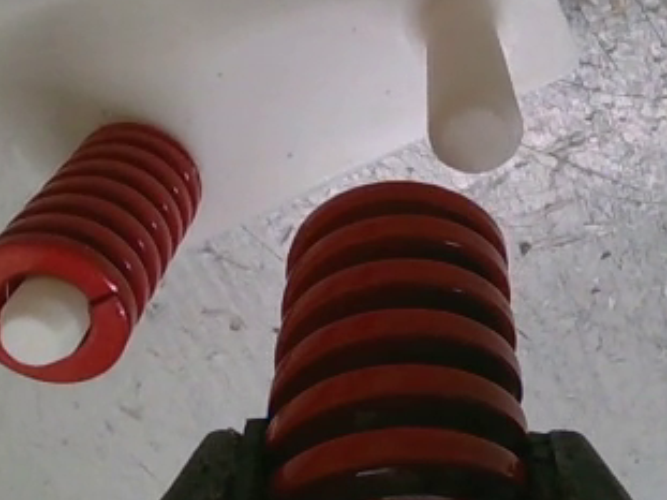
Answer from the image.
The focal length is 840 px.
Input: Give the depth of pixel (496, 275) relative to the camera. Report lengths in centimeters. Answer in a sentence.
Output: Pixel (496, 275) sits 10.5 centimetres from the camera.
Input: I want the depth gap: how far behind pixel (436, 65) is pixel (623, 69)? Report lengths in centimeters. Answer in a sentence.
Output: Relative to pixel (436, 65), pixel (623, 69) is further back by 4.8 centimetres.
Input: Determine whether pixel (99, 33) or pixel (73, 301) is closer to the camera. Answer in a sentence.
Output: For pixel (99, 33) versus pixel (73, 301), closer to the camera is pixel (73, 301).
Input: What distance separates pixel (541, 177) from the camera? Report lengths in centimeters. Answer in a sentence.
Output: Judging by eye, pixel (541, 177) is 19.8 centimetres from the camera.
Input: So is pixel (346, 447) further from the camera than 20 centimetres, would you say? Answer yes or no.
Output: no
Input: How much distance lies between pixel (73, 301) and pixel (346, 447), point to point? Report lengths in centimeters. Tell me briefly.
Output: Straight-line distance, pixel (73, 301) to pixel (346, 447): 7.7 centimetres.
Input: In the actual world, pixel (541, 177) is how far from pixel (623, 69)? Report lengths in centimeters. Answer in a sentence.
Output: Pixel (623, 69) lies at a distance from pixel (541, 177) of about 3.2 centimetres.
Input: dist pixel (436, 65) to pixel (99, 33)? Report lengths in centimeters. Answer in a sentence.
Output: Pixel (436, 65) and pixel (99, 33) are 7.8 centimetres apart.
